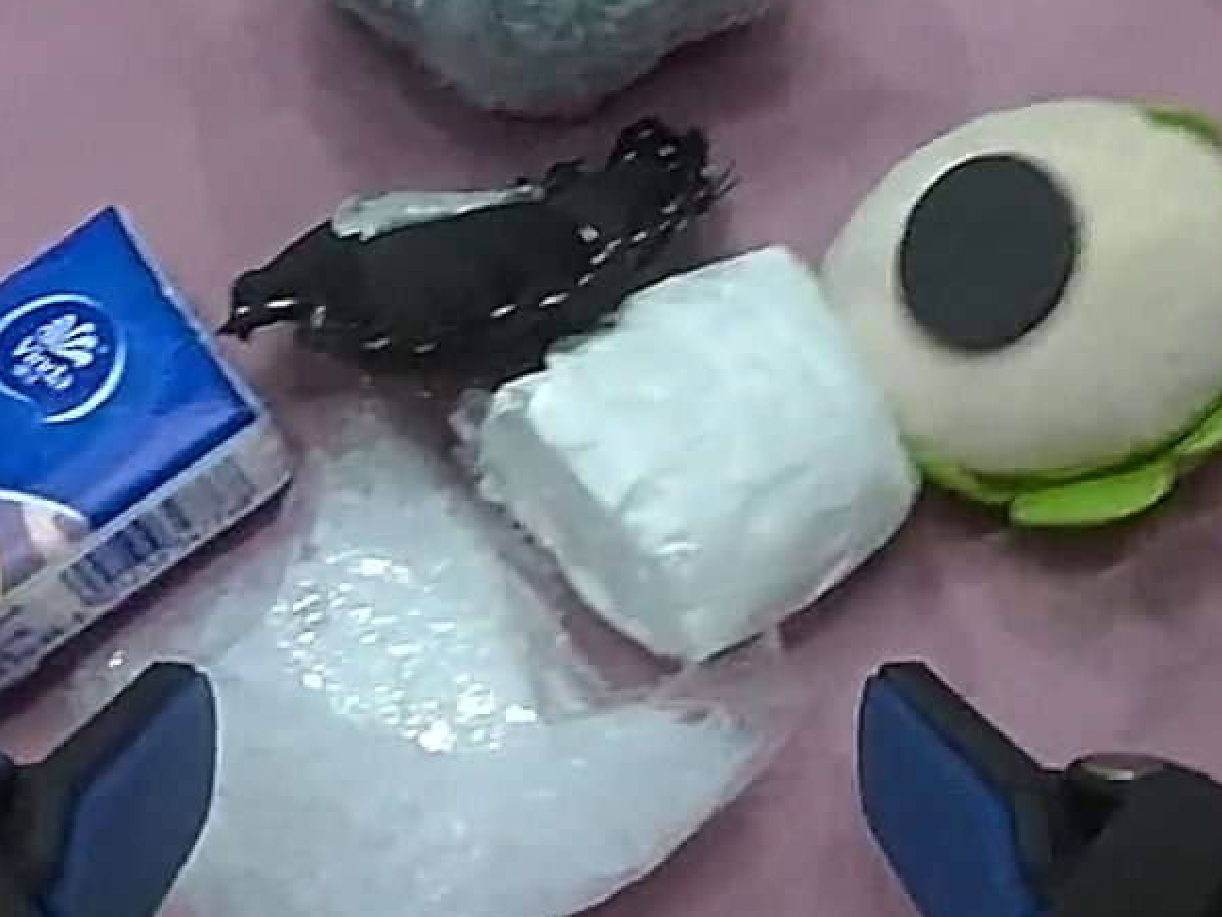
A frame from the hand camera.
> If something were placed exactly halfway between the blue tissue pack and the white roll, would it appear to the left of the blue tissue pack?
No.
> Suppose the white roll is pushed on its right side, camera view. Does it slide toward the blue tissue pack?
Yes.
